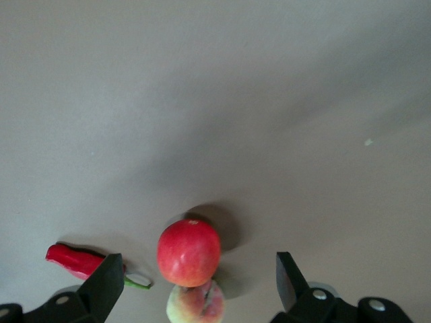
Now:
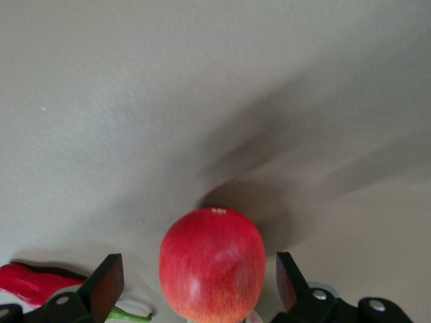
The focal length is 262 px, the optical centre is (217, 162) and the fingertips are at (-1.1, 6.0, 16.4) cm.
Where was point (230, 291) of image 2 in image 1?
[194, 267]
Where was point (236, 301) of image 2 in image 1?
[197, 273]
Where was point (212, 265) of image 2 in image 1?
[186, 253]
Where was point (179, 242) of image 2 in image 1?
[168, 239]
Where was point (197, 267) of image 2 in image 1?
[177, 253]
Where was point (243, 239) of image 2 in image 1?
[205, 239]
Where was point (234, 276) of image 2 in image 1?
[197, 259]
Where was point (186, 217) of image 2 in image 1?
[173, 225]
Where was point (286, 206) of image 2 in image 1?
[238, 220]
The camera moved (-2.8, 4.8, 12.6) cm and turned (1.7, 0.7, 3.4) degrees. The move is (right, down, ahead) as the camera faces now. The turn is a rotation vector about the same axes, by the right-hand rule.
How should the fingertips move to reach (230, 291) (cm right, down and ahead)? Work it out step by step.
Match in image 1: (194, 267)
Lens distortion: small
Without the rotation = (194, 267) rotated by (-1.7, -0.7, -3.4) degrees = (197, 278)
Parallax in x = 197 − 230 = -33 px
Pixels from centre = 197 − 217 = -20 px
Depth = (focal length × move right − pixels from centre × move ahead) ÷ parallax = (262 × (-2.8) − (-20) × 12.6) ÷ (-33) = (-733.6 − (-252)) ÷ (-33) = -481.6 ÷ (-33) = 14.6 cm
Right of the camera = (x − centre x) × depth ÷ focal length = (230 − 217) × 14.6 ÷ 262 = 0.7 cm
Down from the camera = (y − centre y) × depth ÷ focal length = (291 − 162) × 14.6 ÷ 262 = 7.2 cm
Offset = (right, down, depth) − fingertips = (0.7, 7.2, 14.6) − (-1.1, 6.0, 16.4) = (1.8, 1.2, -1.8) cm
Between the fingers? maybe
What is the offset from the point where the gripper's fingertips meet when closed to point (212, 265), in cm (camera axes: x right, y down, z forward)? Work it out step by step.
Match in image 1: (186, 253)
Lens distortion: small
Without the rotation = (186, 253) rotated by (-1.7, -0.7, -3.4) degrees = (188, 264)
Parallax in x = 188 − 212 = -24 px
Pixels from centre = 188 − 217 = -29 px
Depth = (focal length × move right − pixels from centre × move ahead) ÷ parallax = (262 × (-2.8) − (-29) × 12.6) ÷ (-24) = (-733.6 − (-365.4)) ÷ (-24) = -368.2 ÷ (-24) = 15.3 cm
Right of the camera = (x − centre x) × depth ÷ focal length = (212 − 217) × 15.3 ÷ 262 = -0.3 cm
Down from the camera = (y − centre y) × depth ÷ focal length = (265 − 162) × 15.3 ÷ 262 = 6.0 cm
Offset = (right, down, depth) − fingertips = (-0.3, 6.0, 15.3) − (-1.1, 6.0, 16.4) = (0.8, 0.0, -1.1) cm
Between the fingers? yes
